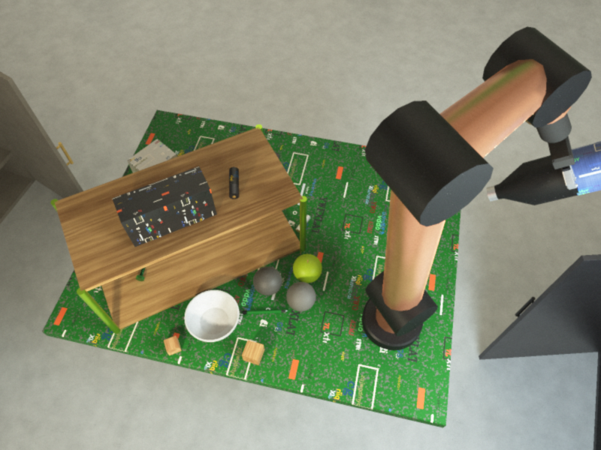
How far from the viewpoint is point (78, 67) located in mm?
2609

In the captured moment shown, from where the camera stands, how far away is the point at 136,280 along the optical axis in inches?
46.24

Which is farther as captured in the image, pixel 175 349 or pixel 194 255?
pixel 194 255

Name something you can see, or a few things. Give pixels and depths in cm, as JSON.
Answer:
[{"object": "box", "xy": [165, 206], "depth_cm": 92.8}, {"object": "battery", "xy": [234, 183], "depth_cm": 104.1}, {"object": "bottle", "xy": [548, 181], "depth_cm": 93.4}, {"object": "pen", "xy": [263, 311], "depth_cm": 113.5}]

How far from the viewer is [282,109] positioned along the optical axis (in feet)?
8.041

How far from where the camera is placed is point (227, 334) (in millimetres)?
1075

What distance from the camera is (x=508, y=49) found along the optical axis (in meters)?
0.726

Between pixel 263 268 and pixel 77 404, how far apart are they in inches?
40.87

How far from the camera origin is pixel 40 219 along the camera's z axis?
2.114 metres

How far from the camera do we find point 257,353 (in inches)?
41.61

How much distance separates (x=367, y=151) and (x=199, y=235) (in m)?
0.503

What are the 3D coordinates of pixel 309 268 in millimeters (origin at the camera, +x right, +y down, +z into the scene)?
(20, 98, 1135)

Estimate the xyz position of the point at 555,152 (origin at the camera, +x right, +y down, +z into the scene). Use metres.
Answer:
(0.427, -0.121, 0.834)

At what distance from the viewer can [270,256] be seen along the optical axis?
1.210m

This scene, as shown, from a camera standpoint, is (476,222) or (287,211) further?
(476,222)

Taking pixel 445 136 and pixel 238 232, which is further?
pixel 238 232

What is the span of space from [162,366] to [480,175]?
5.002 feet

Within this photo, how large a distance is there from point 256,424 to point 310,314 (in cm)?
74.0
